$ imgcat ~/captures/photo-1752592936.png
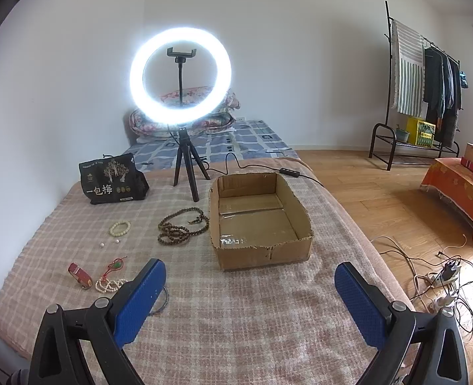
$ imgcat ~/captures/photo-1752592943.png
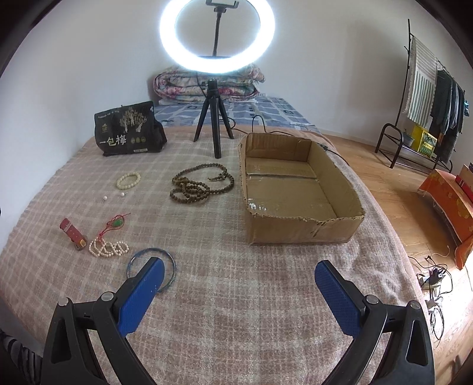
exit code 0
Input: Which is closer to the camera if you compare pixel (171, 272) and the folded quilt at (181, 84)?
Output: Pixel (171, 272)
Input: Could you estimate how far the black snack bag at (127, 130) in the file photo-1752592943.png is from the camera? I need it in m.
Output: About 0.420 meters
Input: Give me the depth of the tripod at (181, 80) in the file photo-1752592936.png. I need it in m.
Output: About 0.450 meters
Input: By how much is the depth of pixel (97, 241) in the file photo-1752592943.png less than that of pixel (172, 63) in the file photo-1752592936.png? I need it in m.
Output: 1.208 meters
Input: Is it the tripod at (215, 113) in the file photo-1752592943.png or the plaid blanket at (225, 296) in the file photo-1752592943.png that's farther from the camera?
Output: The tripod
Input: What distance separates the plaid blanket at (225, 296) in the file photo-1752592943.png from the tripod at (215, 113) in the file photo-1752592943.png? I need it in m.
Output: About 0.399 meters
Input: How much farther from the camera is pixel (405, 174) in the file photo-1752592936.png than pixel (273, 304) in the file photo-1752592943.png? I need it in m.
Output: 1.193 meters
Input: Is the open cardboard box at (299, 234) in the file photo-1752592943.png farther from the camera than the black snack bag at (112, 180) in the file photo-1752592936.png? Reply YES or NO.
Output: NO
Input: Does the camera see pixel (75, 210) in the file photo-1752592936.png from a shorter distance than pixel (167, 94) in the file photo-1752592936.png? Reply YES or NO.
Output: YES
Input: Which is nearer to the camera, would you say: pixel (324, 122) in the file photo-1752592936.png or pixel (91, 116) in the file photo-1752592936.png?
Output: Pixel (91, 116) in the file photo-1752592936.png
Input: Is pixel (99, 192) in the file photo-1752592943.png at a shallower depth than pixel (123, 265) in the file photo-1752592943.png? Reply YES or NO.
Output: NO
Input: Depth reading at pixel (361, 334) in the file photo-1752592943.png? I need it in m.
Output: About 0.042 meters
